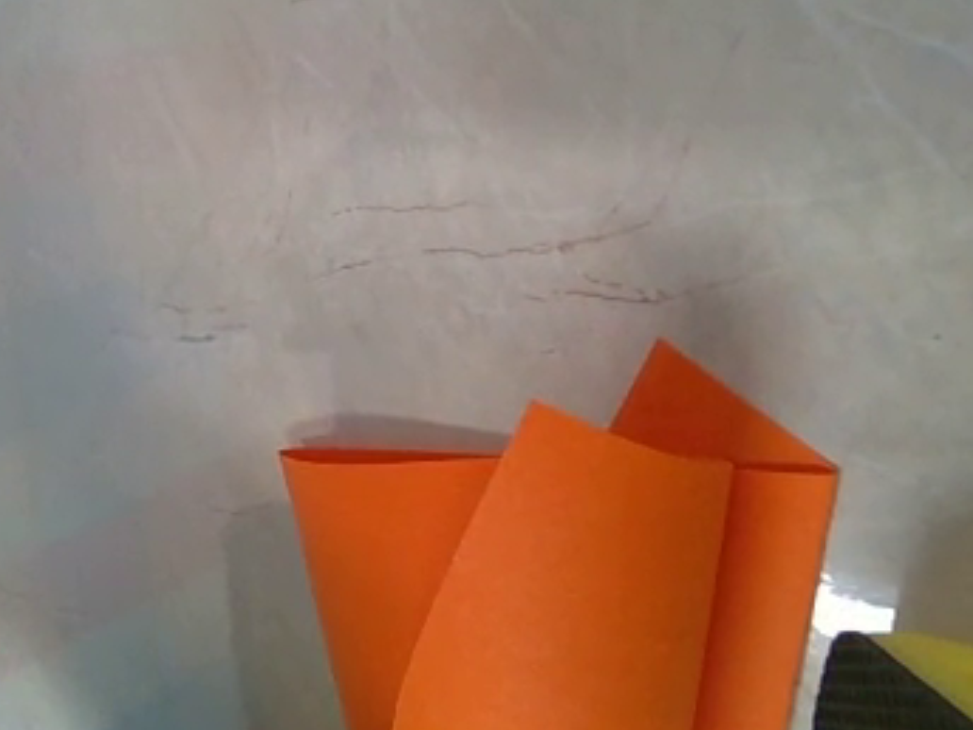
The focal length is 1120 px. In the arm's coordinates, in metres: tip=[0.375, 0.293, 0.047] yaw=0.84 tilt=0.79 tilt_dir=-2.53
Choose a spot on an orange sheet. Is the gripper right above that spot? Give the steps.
Orange sheet: pixel (567, 621)
Going straight down, the gripper lands at: (488, 609)
Gap right in the image ~ 0.007 m
Gap up in the image ~ 0.001 m
Image right, in the arm's axes = (cos(yaw), sin(yaw)) = (cos(0.84), sin(0.84)) = (0.667, 0.745)
Image up, in the arm's axes = (-sin(yaw), cos(yaw)) = (-0.745, 0.667)
Move = gap right * image right + gap up * image up = 0.007 * (0.667, 0.745) + 0.001 * (-0.745, 0.667) = (0.004, 0.006) m
New position = tip + move = (0.375, 0.293) + (0.004, 0.006) = (0.379, 0.299) m
Length of the move = sqrt(0.004**2 + 0.006**2) = 0.007 m
Lined up (within 0.02 m)? 0.007 < 0.02, so yes
